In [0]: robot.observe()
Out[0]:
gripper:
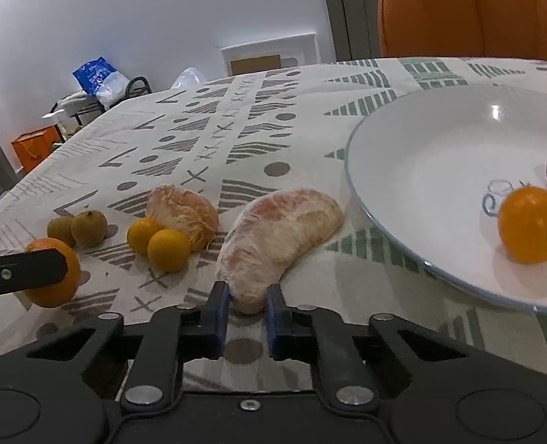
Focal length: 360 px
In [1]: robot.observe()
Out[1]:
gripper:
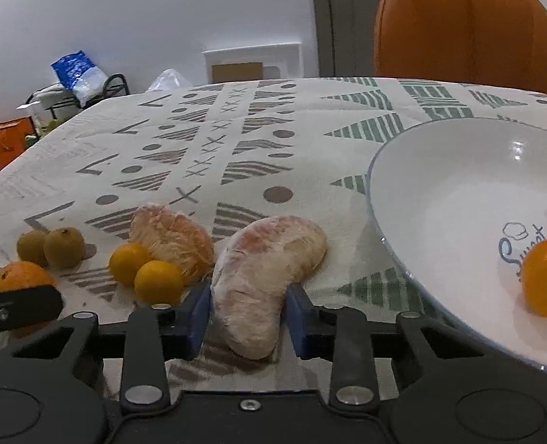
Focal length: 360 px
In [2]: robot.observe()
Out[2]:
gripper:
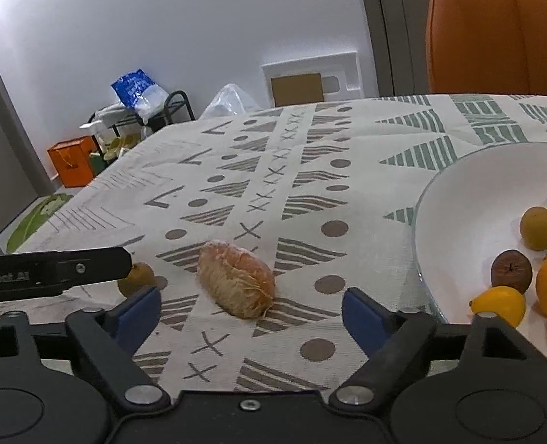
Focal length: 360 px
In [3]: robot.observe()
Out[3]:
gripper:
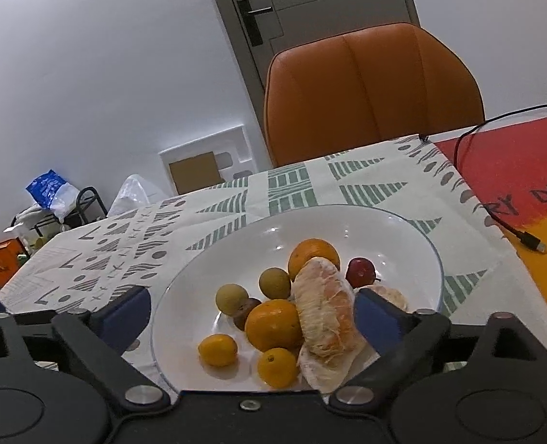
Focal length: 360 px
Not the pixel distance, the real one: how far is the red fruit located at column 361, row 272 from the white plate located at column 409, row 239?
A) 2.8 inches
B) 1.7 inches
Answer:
B
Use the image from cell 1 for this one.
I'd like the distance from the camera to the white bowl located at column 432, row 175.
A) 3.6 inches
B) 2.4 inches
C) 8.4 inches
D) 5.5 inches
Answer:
C
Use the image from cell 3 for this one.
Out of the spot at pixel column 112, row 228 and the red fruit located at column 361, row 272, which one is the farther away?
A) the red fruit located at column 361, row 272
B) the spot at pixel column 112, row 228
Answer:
B
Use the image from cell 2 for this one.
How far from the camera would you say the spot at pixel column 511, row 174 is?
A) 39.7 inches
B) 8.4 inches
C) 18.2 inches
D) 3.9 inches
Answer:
B
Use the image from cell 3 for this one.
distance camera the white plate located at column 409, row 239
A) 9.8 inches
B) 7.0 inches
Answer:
A
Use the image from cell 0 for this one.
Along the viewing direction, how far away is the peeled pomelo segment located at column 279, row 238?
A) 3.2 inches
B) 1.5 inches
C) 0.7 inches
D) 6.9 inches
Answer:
D
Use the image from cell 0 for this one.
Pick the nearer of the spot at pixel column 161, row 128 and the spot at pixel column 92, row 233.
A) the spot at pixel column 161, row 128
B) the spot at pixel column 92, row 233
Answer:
B
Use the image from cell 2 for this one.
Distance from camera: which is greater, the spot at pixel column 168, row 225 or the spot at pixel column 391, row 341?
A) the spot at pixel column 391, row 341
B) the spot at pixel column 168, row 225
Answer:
B
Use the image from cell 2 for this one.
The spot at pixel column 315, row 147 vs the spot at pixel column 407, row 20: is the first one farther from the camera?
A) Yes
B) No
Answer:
B
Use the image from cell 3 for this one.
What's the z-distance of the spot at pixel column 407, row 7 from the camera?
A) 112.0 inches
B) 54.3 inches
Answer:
B
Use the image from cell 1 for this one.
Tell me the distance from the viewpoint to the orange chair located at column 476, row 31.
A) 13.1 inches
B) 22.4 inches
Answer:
B
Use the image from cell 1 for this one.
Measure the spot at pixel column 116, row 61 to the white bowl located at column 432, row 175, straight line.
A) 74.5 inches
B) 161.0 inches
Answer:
A
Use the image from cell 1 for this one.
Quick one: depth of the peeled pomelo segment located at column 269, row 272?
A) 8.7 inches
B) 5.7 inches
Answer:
B
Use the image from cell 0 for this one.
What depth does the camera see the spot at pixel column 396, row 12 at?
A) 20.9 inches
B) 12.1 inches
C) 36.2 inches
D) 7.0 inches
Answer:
A
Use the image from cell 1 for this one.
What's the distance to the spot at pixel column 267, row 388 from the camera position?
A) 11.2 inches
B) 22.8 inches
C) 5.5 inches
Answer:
C
